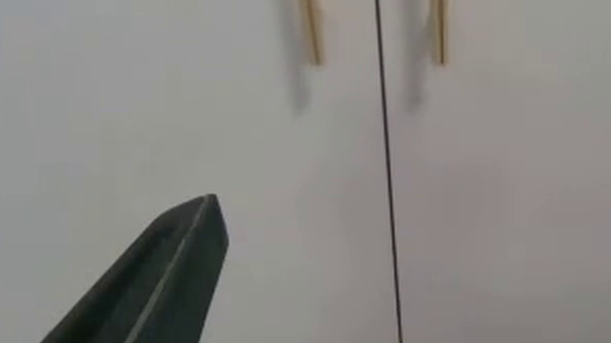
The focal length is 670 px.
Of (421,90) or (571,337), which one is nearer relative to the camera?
(421,90)

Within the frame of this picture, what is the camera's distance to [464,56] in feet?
1.456

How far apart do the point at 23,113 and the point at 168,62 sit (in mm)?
119

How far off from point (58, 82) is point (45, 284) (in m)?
0.207

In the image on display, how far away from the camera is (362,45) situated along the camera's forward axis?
0.451 m

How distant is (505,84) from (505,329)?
25.1 cm

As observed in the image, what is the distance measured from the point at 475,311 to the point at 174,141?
29.3 centimetres

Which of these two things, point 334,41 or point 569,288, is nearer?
point 334,41

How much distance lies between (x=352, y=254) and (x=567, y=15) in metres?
0.255

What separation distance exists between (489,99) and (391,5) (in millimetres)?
94

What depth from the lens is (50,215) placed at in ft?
1.872

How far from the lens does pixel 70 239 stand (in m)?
0.582

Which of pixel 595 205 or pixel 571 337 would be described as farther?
pixel 571 337

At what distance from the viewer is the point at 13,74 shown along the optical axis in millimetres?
502

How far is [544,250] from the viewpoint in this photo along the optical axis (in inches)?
20.70

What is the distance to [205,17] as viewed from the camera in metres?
0.457

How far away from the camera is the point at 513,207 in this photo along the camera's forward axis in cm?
50.6

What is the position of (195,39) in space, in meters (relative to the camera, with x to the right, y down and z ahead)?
(-0.070, -0.085, 0.466)

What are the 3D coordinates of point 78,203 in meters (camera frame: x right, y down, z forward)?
(-0.174, 0.027, 0.559)

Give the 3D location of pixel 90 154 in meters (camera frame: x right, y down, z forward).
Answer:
(-0.156, -0.011, 0.530)

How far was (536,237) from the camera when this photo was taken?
52.0cm
